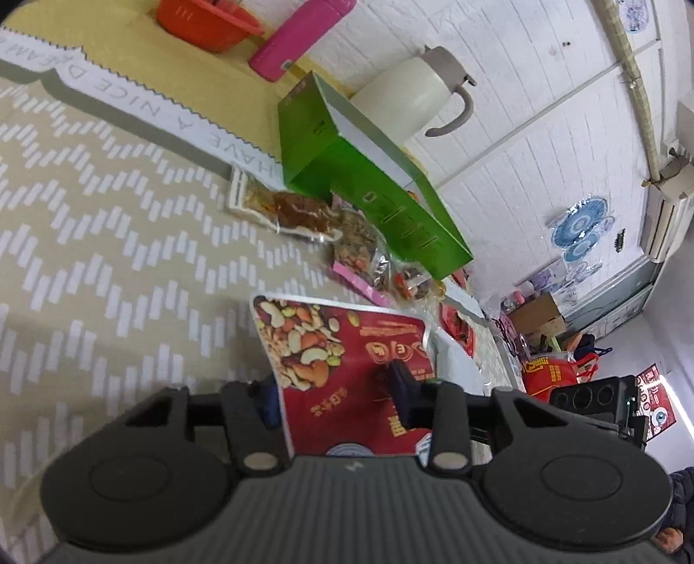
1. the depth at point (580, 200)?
100.7 centimetres
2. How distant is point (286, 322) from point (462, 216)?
91.0 centimetres
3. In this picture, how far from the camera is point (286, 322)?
15.3 centimetres
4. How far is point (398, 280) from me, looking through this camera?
32.6 centimetres
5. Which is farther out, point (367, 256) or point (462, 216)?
point (462, 216)
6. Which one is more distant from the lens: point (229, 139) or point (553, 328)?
point (553, 328)
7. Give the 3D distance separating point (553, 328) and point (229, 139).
173.1 centimetres
